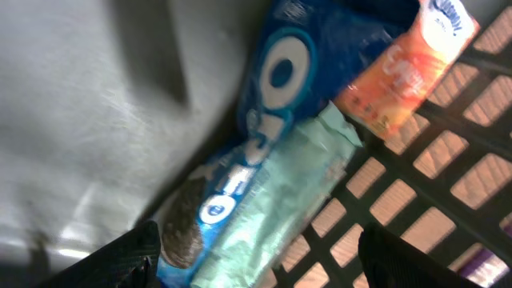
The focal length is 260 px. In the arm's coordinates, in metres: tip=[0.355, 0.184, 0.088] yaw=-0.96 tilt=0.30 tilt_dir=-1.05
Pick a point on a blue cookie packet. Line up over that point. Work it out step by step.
Blue cookie packet: at (275, 80)
Spot straight below the gripper: (241, 197)
Offset right in the picture ≈ 0.019 m
Offset up in the picture ≈ 0.046 m
Picture right, in the arm's axes = (cos(yaw), sin(yaw)) = (cos(-0.96), sin(-0.96)) = (0.574, -0.819)
Picture up, in the arm's axes = (-sin(yaw), cos(yaw)) = (0.819, 0.574)
Move = offset right × picture right + offset up × picture up = 0.019 × (0.574, -0.819) + 0.046 × (0.819, 0.574) = (0.049, 0.011) m
Goal = tip + move = (0.355, 0.184) + (0.049, 0.011) = (0.404, 0.195) m
Distance to move = √(0.049² + 0.011²) = 0.050 m
Lined up before the move (within 0.02 m)? 0.050 ≥ 0.02, so no
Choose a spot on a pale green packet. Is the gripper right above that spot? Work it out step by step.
Pale green packet: at (279, 199)
Spot straight below the gripper: (241, 197)
Offset right in the picture ≈ 0.018 m
Offset up in the picture ≈ -0.007 m
Picture right, in the arm's axes = (cos(yaw), sin(yaw)) = (cos(-0.96), sin(-0.96)) = (0.574, -0.819)
Picture up, in the arm's axes = (-sin(yaw), cos(yaw)) = (0.819, 0.574)
Move = offset right × picture right + offset up × picture up = 0.018 × (0.574, -0.819) + (-0.007) × (0.819, 0.574) = (0.005, -0.019) m
Goal = tip + move = (0.355, 0.184) + (0.005, -0.019) = (0.360, 0.165) m
Distance to move = √(0.005² + (-0.019)²) = 0.01965 m
Lined up (within 0.02 m)? 0.01965 < 0.02, so yes
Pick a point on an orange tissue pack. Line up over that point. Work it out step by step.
Orange tissue pack: at (400, 68)
Spot straight below the gripper: (241, 197)
Offset right in the picture ≈ 0.084 m
Offset up in the picture ≈ 0.049 m
Picture right, in the arm's axes = (cos(yaw), sin(yaw)) = (cos(-0.96), sin(-0.96)) = (0.574, -0.819)
Picture up, in the arm's axes = (-sin(yaw), cos(yaw)) = (0.819, 0.574)
Move = offset right × picture right + offset up × picture up = 0.084 × (0.574, -0.819) + 0.049 × (0.819, 0.574) = (0.088, -0.041) m
Goal = tip + move = (0.355, 0.184) + (0.088, -0.041) = (0.443, 0.143) m
Distance to move = √(0.088² + (-0.041)²) = 0.097 m
Lined up before the move (within 0.02 m)? 0.097 ≥ 0.02, so no
